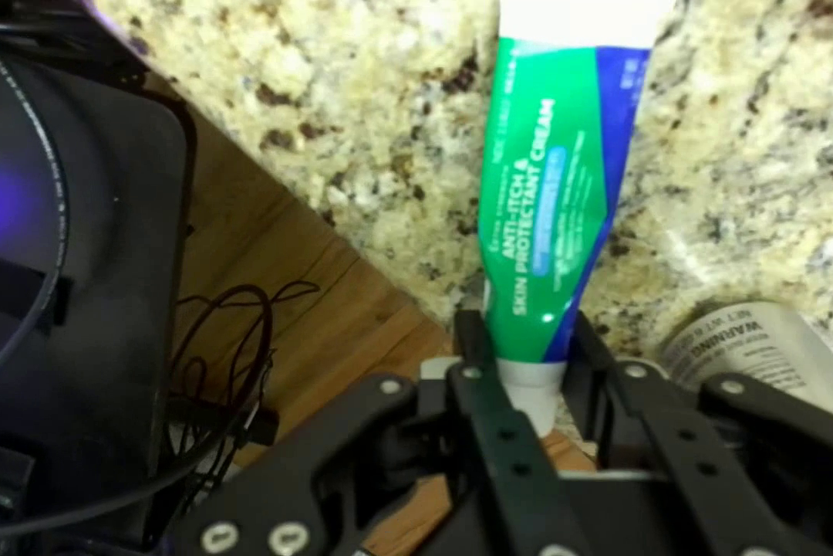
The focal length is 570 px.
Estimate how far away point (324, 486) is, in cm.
9.3
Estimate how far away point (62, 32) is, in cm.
29.2
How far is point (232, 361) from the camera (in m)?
1.23
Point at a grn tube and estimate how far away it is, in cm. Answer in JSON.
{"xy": [574, 47], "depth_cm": 12.3}
